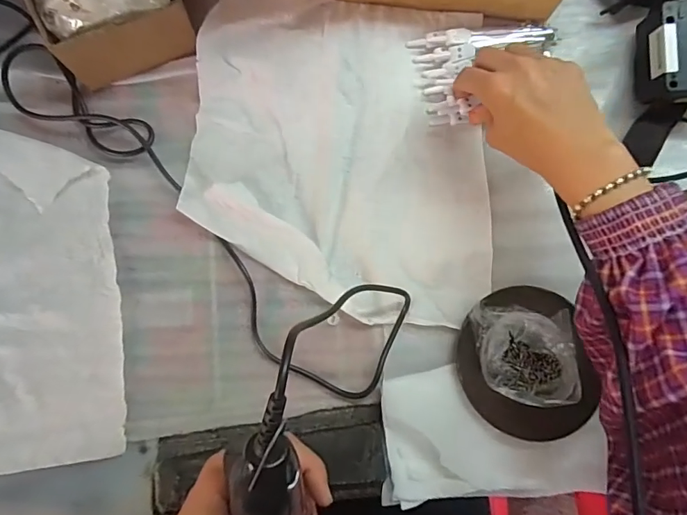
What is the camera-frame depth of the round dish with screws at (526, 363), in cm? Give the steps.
Edges: (526, 286), (526, 441)
Real span across the line of sight ≈ 12.2 cm
Span in the image = 441 − 286 = 155 px
Focal length ≈ 440 px
Distance = focal length × real span / span in the image = 440 × 12.2 / 155 = 34.6 cm
